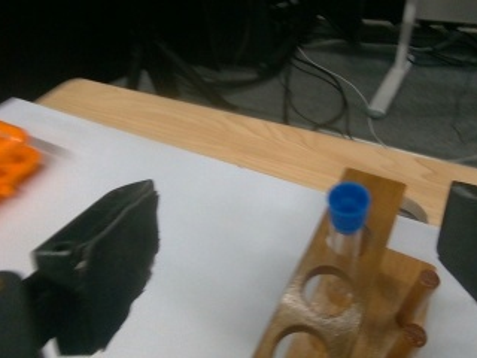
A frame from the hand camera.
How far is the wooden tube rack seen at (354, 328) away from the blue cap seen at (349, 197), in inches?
about 2.1 inches
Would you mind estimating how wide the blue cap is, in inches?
about 0.6 inches
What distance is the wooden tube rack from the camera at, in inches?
about 5.2 inches
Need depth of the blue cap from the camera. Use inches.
about 5.1 inches
